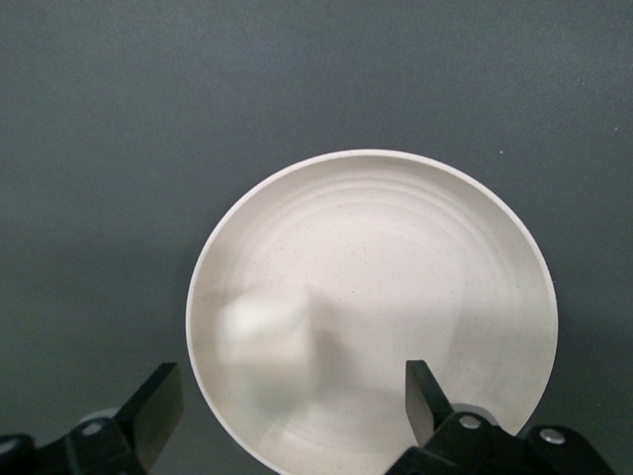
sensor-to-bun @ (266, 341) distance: 23.0 cm
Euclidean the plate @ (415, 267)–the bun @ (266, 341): 9.8 cm
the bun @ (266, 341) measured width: 5.7 cm
